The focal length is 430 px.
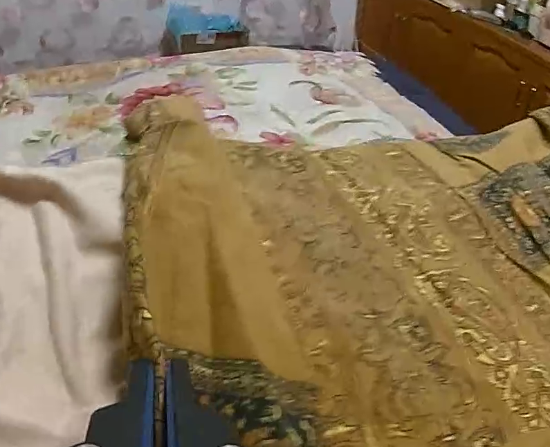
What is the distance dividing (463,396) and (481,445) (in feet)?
0.09

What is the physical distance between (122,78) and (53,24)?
0.81 metres

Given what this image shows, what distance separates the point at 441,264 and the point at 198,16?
1853mm

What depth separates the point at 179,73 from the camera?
1175 millimetres

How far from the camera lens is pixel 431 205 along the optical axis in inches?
11.72

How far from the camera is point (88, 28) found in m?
1.64

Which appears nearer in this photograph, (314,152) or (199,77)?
(314,152)

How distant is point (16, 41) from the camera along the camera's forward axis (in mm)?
1507

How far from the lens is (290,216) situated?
0.797 ft

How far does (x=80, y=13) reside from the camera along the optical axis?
1584mm

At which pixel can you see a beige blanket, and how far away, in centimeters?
[33,303], 15.5 centimeters

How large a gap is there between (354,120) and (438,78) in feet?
3.28

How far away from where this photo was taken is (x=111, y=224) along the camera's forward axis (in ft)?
0.61

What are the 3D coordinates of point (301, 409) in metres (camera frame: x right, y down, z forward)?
(0.012, 0.065, 0.143)

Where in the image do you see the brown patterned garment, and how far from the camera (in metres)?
(378, 289), 0.219 metres

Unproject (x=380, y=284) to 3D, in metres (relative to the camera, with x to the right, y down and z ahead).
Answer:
(0.057, 0.031, 0.223)

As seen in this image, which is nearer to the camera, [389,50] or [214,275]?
[214,275]

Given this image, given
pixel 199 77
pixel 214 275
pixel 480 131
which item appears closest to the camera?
pixel 214 275

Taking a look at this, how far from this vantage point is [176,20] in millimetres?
1759
